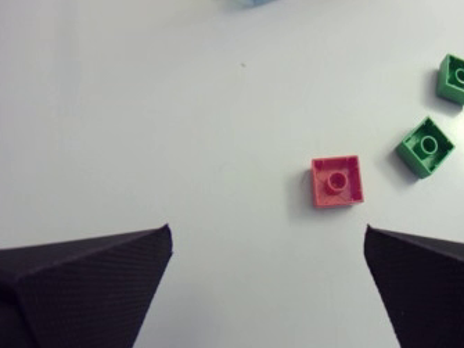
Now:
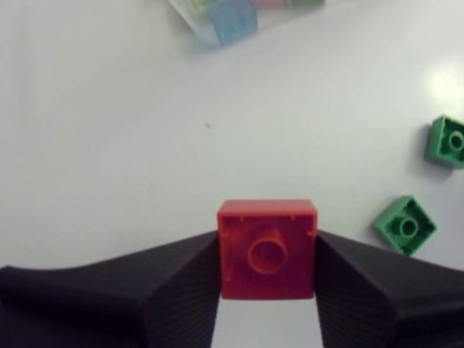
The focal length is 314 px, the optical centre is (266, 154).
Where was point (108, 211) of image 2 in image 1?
[141, 143]
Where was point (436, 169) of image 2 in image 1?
[447, 104]
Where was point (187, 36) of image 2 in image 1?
[224, 2]
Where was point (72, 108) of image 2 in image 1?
[115, 59]
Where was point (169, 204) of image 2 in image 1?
[203, 132]
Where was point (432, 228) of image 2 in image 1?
[451, 146]
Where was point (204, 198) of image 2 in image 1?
[236, 126]
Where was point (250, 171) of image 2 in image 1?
[279, 101]
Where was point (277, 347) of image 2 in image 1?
[305, 279]
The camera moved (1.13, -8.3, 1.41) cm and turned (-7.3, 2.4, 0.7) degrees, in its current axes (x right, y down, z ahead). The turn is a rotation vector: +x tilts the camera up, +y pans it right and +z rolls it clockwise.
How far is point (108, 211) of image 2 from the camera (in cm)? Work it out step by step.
In image 1: (141, 143)
Lens distortion: too large to triangulate
Depth ≈ 22.2 cm
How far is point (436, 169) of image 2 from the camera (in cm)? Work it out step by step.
In image 1: (447, 104)
Lens distortion: too large to triangulate
Depth ≈ 21.4 cm
